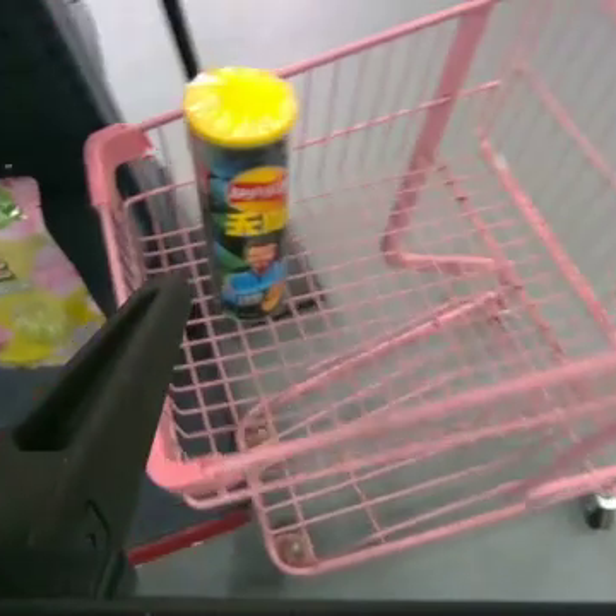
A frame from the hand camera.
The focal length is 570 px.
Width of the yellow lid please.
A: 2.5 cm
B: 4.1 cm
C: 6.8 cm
C
